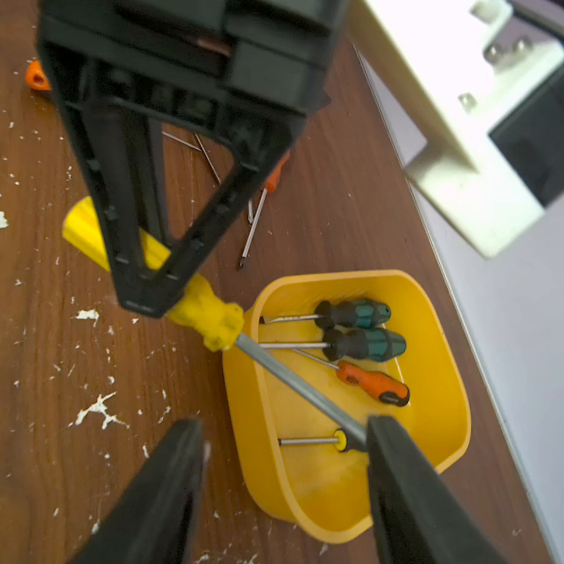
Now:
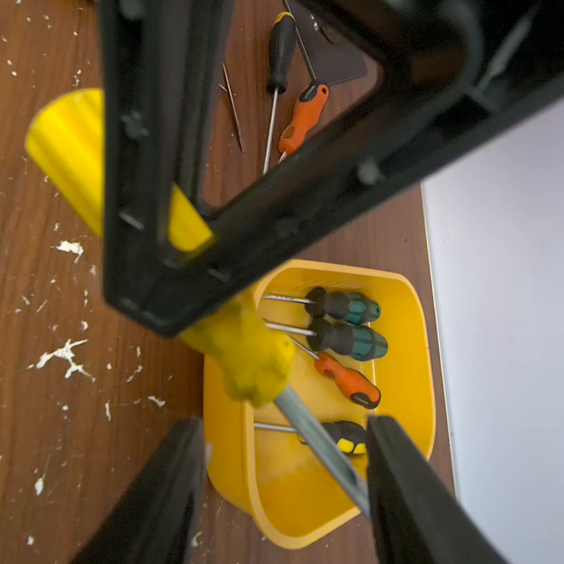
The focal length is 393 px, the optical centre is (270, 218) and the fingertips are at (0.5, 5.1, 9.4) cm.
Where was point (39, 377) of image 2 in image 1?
[80, 433]
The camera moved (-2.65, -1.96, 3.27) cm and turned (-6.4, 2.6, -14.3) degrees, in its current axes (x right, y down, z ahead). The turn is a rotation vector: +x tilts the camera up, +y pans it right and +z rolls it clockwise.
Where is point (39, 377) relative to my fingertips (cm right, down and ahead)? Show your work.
Match in image 1: (80, 433)
Lens distortion: small, but non-square pixels can throw off triangulation
Estimated depth ≈ 22.2 cm
Right of the camera ≈ -13.1 cm
Down from the camera ≈ 8.4 cm
Offset = (right, down, depth) − fingertips = (-13.1, 8.4, 22.2) − (0.5, 5.1, 9.4) = (-13.6, 3.3, 12.8) cm
Between the fingers? no
